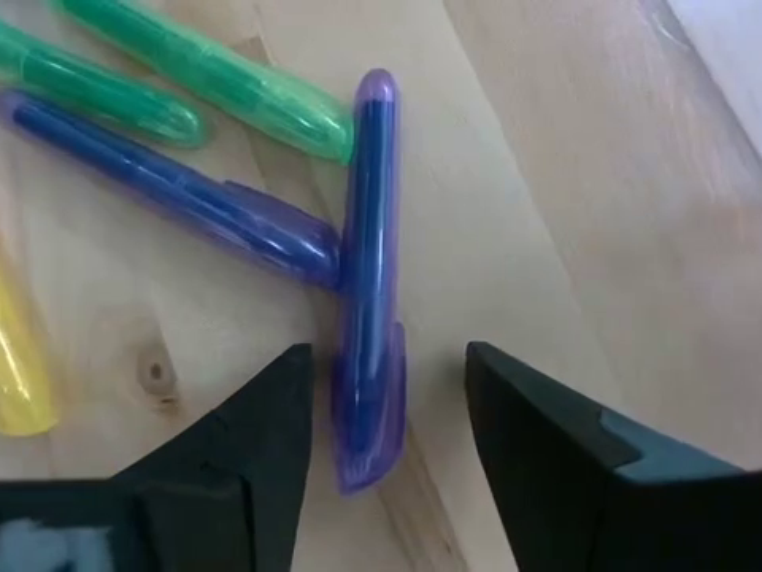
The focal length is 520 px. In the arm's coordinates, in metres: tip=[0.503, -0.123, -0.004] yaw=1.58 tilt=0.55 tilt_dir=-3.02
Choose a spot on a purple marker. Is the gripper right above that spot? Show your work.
Purple marker: pixel (369, 391)
Going straight down, the gripper lands at: (398, 369)
Gap right in the picture ≈ -0.006 m
Gap up in the picture ≈ -0.004 m
Picture right, in the arm's axes = (cos(yaw), sin(yaw)) = (cos(1.58), sin(1.58)) = (-0.009, 1.000)
Picture up, in the arm's axes = (-sin(yaw), cos(yaw)) = (-1.000, -0.009)
Move = gap right × picture right + gap up × picture up = -0.006 × (-0.009, 1.000) + (-0.004) × (-1.000, -0.009) = (0.004, -0.006) m
New position = tip + move = (0.503, -0.123) + (0.004, -0.006) = (0.507, -0.129) m
Length of the move = √(0.004² + (-0.006)²) = 0.007 m
Lined up (within 0.02 m)? 0.007 < 0.02, so yes
